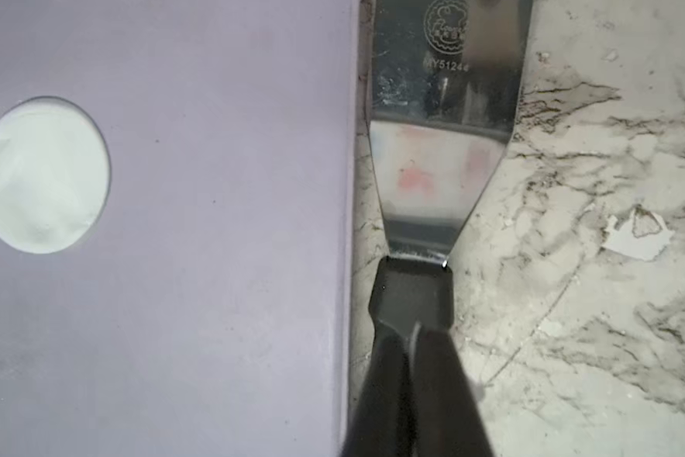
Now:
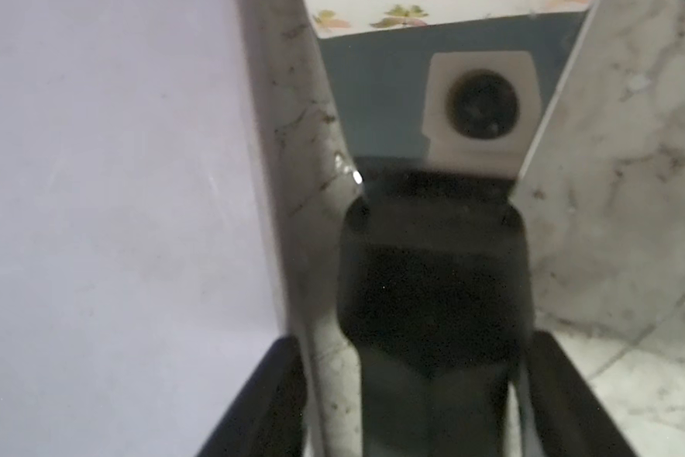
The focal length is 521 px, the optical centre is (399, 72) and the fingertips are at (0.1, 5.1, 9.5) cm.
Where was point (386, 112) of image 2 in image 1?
[405, 222]
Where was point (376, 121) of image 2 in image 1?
[401, 226]
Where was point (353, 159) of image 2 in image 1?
[387, 249]
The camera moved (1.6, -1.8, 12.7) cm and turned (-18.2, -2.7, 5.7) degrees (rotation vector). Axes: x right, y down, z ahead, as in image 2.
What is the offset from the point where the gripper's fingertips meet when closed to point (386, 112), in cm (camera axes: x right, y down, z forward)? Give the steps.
In image 1: (405, 222)
Lens distortion: small, but non-square pixels can throw off triangulation
Depth: about 8.0 cm
Right of the camera = (x - centre x) * depth / focal length = (386 - 399) * 8.0 / 521 = -0.2 cm
Down from the camera = (y - centre y) * depth / focal length = (112 - 72) * 8.0 / 521 = 0.6 cm
From the fingertips = (right, down, depth) - fingertips = (-0.2, 0.6, 8.0) - (0.1, 5.1, 9.5) = (-0.3, -4.5, -1.5) cm
Would closing now pinch that exact spot? no
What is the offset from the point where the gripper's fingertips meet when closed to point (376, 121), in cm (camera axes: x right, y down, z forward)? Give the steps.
In image 1: (401, 226)
Lens distortion: small, but non-square pixels can throw off triangulation
Depth: about 8.1 cm
Right of the camera = (x - centre x) * depth / focal length = (376 - 399) * 8.1 / 521 = -0.4 cm
Down from the camera = (y - centre y) * depth / focal length = (121 - 72) * 8.1 / 521 = 0.8 cm
From the fingertips = (right, down, depth) - fingertips = (-0.4, 0.8, 8.1) - (0.1, 5.1, 9.5) = (-0.5, -4.3, -1.4) cm
Would closing now pinch that exact spot? no
